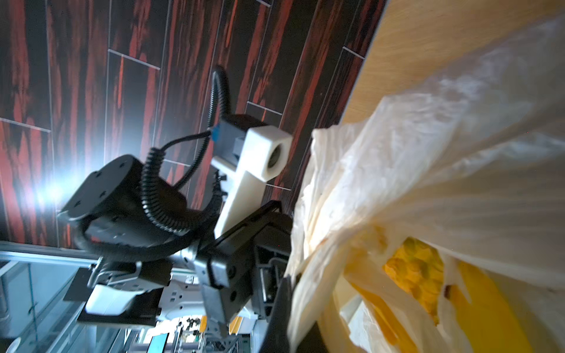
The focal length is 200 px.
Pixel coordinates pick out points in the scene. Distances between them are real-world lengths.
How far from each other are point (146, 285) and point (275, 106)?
513 millimetres

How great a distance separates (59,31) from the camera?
445 millimetres

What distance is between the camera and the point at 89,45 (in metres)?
0.46

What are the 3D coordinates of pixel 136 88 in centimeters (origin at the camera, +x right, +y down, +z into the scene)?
(-39.2, -21.1, 51.5)

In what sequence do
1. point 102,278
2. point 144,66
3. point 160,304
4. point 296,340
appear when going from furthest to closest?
point 144,66
point 160,304
point 102,278
point 296,340

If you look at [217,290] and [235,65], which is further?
[235,65]

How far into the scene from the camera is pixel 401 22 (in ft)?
1.43

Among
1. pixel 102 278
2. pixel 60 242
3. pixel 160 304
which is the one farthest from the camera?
pixel 60 242

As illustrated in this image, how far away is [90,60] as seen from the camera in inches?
18.67

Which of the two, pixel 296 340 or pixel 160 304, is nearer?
pixel 296 340

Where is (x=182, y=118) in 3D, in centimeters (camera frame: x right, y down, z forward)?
(-29.7, -15.0, 56.8)

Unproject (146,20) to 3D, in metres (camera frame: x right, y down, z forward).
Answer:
(-0.334, -0.343, 0.471)

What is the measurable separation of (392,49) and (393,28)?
0.192 feet

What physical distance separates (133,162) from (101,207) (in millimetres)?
36

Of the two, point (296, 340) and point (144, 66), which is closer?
point (296, 340)

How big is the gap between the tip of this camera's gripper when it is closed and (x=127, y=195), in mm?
134

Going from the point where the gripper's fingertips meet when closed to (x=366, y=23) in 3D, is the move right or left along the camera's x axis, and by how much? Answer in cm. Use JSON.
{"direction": "right", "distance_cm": 23.3}

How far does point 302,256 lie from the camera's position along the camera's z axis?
102mm

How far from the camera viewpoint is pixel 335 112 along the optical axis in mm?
658

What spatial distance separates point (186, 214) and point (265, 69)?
1.674 ft

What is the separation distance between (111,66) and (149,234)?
1.790 ft

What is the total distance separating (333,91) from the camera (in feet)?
2.07

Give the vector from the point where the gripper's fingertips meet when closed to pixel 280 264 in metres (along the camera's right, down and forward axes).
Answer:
(-0.004, 0.007, 0.043)

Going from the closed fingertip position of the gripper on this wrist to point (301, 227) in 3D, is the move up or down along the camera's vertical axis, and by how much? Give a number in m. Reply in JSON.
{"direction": "up", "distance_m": 0.023}

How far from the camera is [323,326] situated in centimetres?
7.1

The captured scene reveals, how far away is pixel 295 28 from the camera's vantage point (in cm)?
54.4

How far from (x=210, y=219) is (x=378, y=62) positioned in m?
0.51
